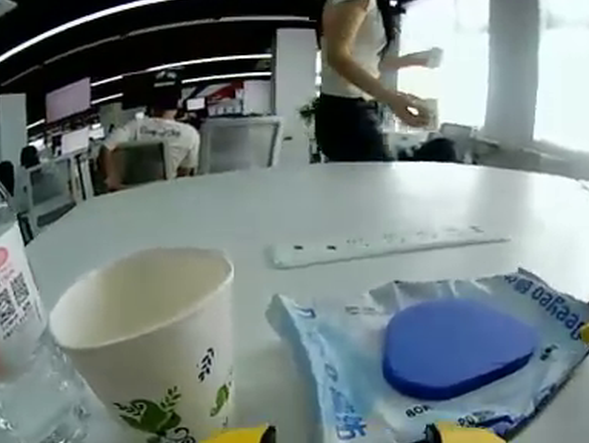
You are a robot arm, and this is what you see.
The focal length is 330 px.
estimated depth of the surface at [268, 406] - 14.5 centimeters
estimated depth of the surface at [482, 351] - 15.1 centimeters
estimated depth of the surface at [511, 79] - 227.2 centimeters
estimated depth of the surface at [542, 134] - 205.5 centimeters
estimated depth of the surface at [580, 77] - 158.7 centimeters
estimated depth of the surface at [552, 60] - 181.2 centimeters
